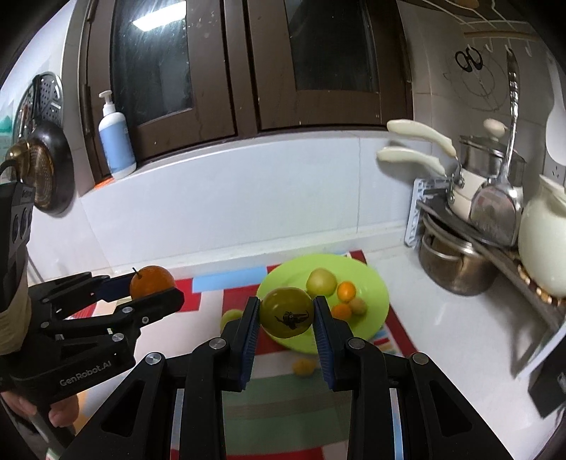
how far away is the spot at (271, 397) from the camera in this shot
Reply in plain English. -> In camera coordinates, the spot at (271, 397) has a depth of 0.225 meters.
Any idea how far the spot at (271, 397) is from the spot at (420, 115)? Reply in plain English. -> Measured in 3D, the distance from the spot at (271, 397) to the spot at (420, 115) is 0.601 meters.
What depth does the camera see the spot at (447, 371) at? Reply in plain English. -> The z-distance from the camera to the spot at (447, 371) is 0.204 meters.
